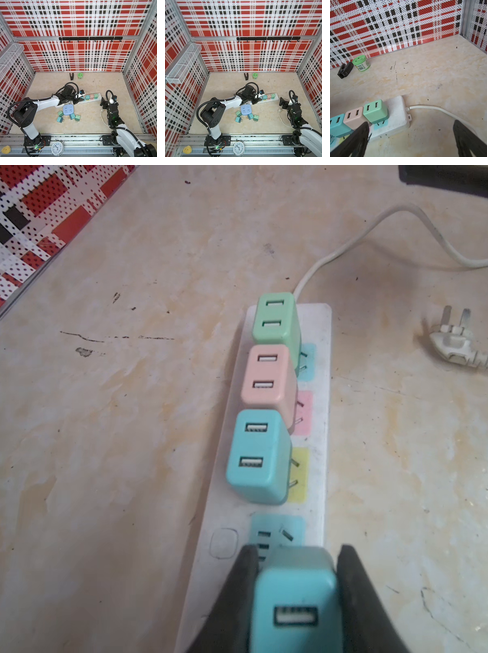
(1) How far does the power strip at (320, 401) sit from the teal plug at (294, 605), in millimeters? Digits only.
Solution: 138
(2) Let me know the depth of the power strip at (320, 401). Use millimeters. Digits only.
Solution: 194
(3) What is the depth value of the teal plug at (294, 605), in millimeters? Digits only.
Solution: 76
